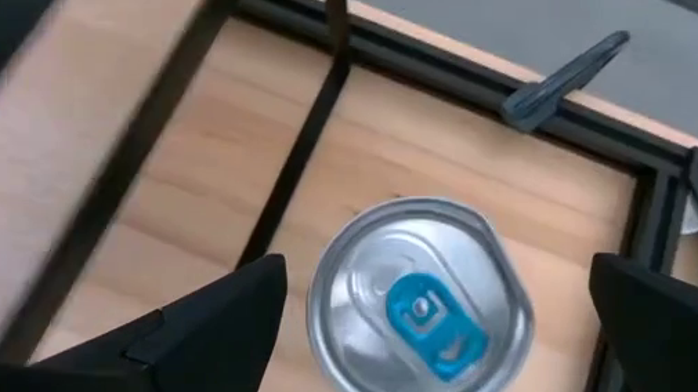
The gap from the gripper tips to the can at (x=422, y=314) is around 1.2 cm.
